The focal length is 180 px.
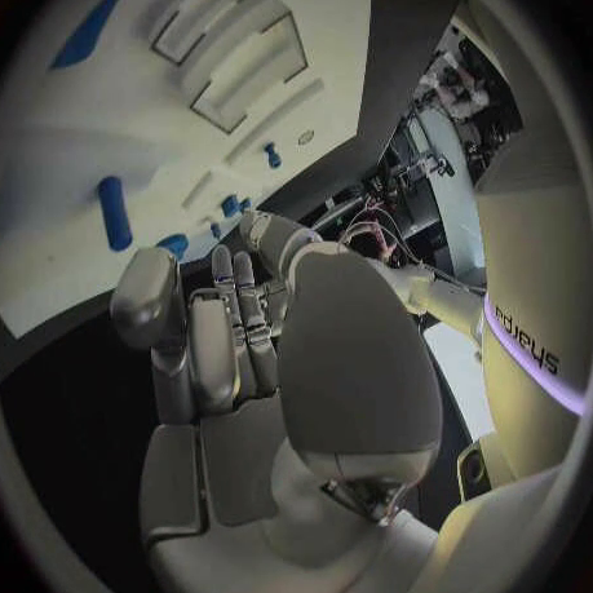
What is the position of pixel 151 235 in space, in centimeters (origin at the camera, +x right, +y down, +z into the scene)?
(-17.6, -5.9, 16.2)

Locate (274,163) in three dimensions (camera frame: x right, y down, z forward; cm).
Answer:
(-2.2, -11.2, 16.1)

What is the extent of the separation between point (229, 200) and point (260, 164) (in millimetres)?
57

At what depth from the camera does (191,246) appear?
0.284m

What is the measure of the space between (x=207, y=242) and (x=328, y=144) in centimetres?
27.0

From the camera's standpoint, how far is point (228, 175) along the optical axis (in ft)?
0.556

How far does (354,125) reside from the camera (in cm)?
21.2

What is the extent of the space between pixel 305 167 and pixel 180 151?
0.223m

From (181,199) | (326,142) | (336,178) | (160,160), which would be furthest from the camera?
(336,178)

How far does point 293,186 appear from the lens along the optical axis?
1.126ft

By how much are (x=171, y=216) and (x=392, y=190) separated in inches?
26.56

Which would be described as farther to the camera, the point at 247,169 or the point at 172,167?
the point at 247,169

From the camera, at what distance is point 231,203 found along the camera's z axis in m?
0.208

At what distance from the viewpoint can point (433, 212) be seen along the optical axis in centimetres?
116.1

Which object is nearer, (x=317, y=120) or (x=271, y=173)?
(x=317, y=120)

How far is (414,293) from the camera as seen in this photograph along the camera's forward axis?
1.541 feet

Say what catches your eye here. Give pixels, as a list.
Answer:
- board (61, 140)

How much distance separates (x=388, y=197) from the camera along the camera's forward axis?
56.2cm
